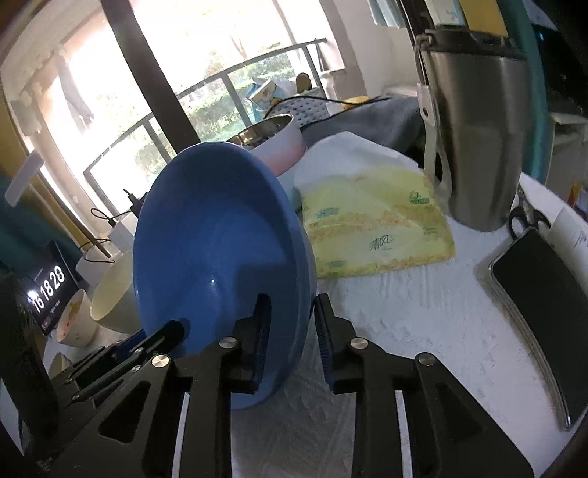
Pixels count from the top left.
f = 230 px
Estimate the distance that separates the yellow-printed tissue pack at (375, 228) and the surface at (381, 238).
Answer:
~0.009 meters
Does the surface at (378, 413) appear closer to the camera than the yellow-printed tissue pack at (375, 228) in this picture? True or false?
Answer:
true
Quick one: depth of the surface at (122, 249)?
Answer:
~0.361 meters
Check whether the distance from the camera to the surface at (381, 238) is below 0.08 meters. True or false?
Answer:
false
Range to the surface at (264, 224)?
Answer:
~0.161 meters
